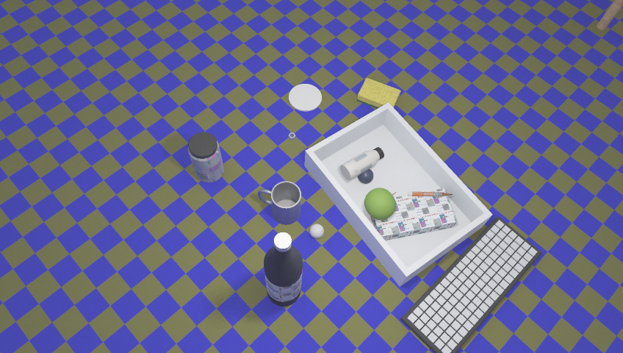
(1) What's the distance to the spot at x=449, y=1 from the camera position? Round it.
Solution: I'd estimate 1.6 meters.
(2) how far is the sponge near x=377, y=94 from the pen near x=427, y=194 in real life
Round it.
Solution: Roughly 0.3 meters in a straight line.
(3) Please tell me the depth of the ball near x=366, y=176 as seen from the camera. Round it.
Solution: The ball near x=366, y=176 sits about 1.3 meters away.
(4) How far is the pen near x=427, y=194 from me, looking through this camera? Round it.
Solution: That's 1.2 meters.
